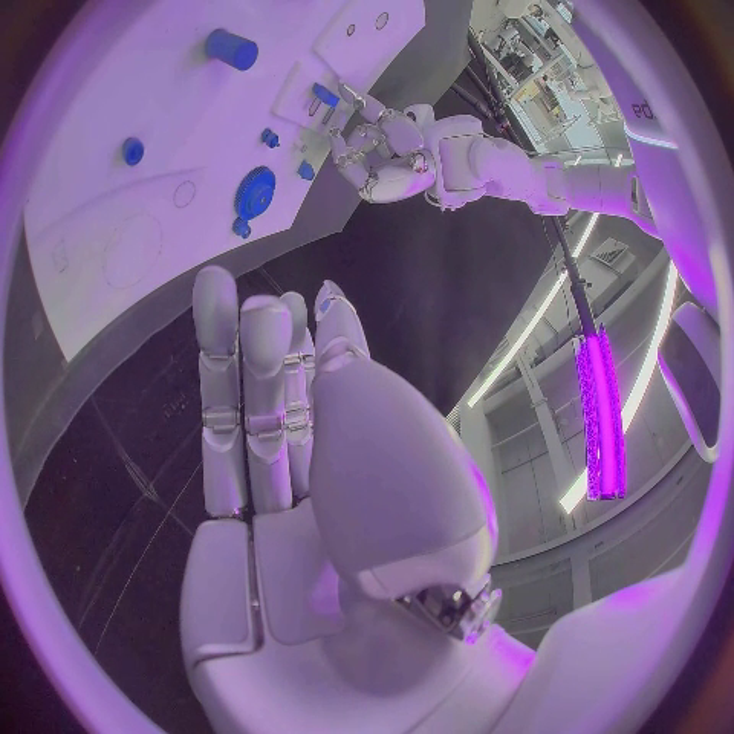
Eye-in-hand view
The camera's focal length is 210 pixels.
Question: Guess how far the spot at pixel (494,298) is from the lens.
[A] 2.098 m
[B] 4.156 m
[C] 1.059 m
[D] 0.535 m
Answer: [C]

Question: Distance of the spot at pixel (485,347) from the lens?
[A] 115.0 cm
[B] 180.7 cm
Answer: [A]

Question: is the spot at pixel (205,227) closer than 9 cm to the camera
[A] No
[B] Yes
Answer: [A]

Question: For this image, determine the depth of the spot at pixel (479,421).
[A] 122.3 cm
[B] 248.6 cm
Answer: [B]

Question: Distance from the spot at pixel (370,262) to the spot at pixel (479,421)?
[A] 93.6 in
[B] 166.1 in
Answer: [A]

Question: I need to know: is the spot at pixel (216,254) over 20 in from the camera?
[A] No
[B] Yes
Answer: [A]

